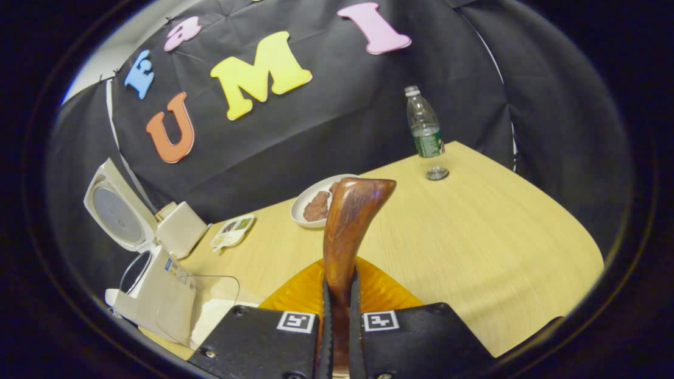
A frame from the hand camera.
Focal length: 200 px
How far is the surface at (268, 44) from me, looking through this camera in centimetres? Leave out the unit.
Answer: 48.4
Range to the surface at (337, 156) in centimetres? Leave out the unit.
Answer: 67.1
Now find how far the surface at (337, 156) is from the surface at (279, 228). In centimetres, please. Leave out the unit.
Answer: 34.5
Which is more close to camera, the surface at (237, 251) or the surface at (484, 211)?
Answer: surface at (484, 211)
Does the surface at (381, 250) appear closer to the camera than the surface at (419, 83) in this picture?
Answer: Yes.
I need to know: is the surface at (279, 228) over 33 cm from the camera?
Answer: Yes.
